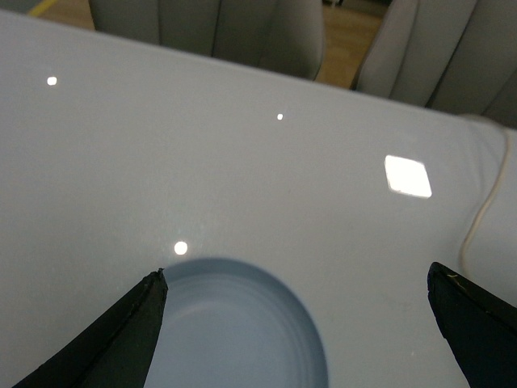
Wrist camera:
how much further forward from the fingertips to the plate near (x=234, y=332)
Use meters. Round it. 0.12 m
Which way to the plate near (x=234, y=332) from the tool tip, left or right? Left
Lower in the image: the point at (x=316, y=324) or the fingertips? The point at (x=316, y=324)
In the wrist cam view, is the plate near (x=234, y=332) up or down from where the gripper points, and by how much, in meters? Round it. Down: 0.19 m
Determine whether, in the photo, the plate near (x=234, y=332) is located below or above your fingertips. Below
